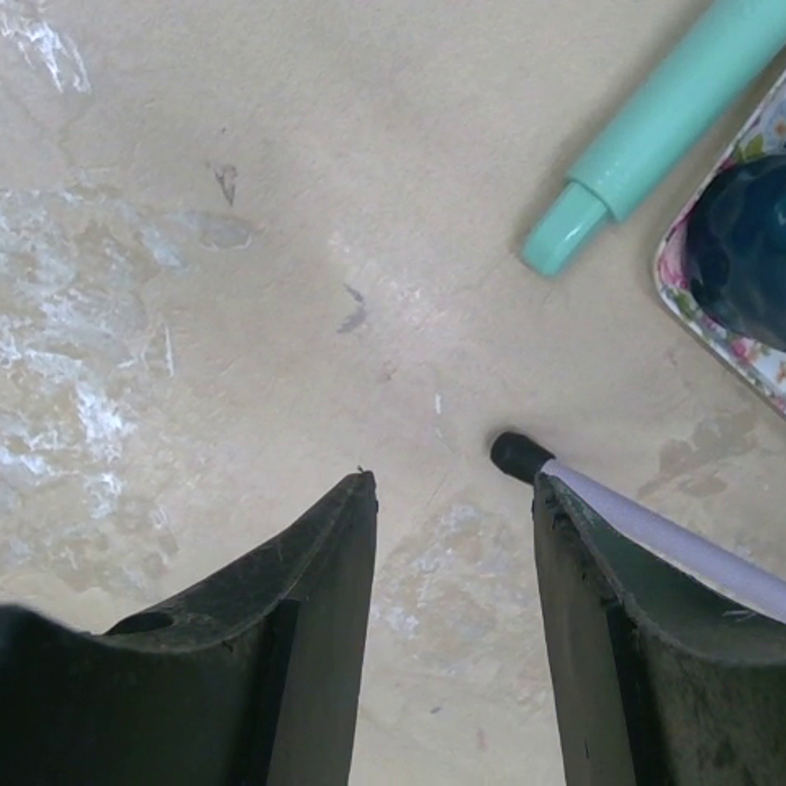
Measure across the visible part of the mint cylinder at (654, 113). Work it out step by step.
Real span ~ 3.1 cm
Endpoints: (632, 94), (691, 146)
Span in the image = sqrt((691 - 632)**2 + (146 - 94)**2) = 79 px
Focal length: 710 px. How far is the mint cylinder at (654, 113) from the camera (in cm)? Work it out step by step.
Depth = focal length * real span / span in the image = 710 * 3.1 / 79 = 27.9 cm
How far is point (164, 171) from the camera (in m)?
0.26
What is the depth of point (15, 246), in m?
0.26
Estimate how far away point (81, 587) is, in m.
0.30
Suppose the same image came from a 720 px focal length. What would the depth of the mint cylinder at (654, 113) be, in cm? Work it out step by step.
Depth = focal length * real span / span in the image = 720 * 3.1 / 79 = 28.3 cm
